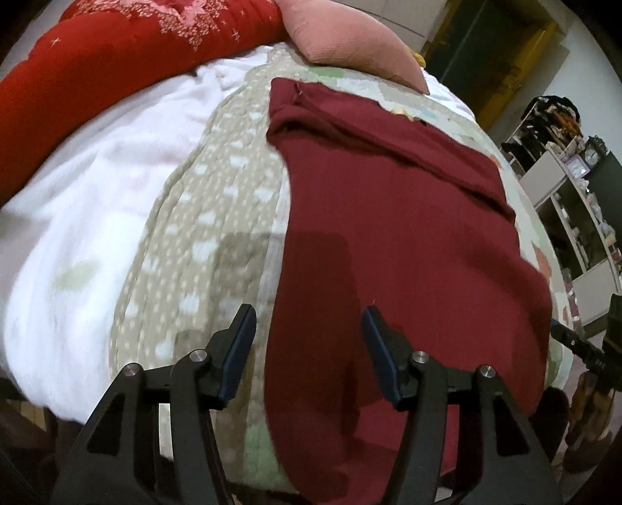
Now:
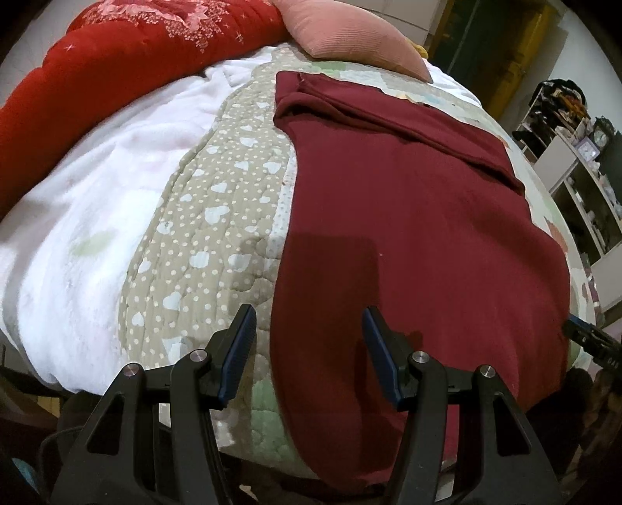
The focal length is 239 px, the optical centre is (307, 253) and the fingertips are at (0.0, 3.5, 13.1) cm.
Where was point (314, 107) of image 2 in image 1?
[310, 123]
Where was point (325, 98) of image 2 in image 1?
[321, 115]
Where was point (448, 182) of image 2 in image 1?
[441, 213]
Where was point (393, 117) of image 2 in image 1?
[390, 137]
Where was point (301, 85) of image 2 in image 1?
[298, 98]
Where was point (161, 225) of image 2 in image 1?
[146, 262]
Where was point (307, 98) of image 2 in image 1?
[303, 114]
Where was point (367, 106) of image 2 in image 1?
[364, 123]
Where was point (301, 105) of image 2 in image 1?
[296, 121]
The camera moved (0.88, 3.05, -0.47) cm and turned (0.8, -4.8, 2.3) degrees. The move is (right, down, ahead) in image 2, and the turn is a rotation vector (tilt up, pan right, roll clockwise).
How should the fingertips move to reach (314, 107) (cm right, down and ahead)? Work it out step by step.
Same point in image 1: (310, 123)
Lens distortion: too large to triangulate
Estimated depth ≈ 23.0 cm
Right of the camera ≈ 0.8 cm
Down from the camera ≈ -16.3 cm
Offset = (right, down, depth) - fingertips = (0.8, -16.3, 23.0) - (0.0, 3.5, 13.1) = (0.8, -19.8, 9.9) cm
Between the fingers? no
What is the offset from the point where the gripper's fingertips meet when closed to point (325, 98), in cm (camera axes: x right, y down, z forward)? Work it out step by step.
Same point in image 1: (321, 115)
Lens distortion: too large to triangulate
Estimated depth ≈ 23.1 cm
Right of the camera ≈ 2.0 cm
Down from the camera ≈ -17.7 cm
Offset = (right, down, depth) - fingertips = (2.0, -17.7, 23.1) - (0.0, 3.5, 13.1) = (2.0, -21.2, 10.0) cm
Between the fingers? no
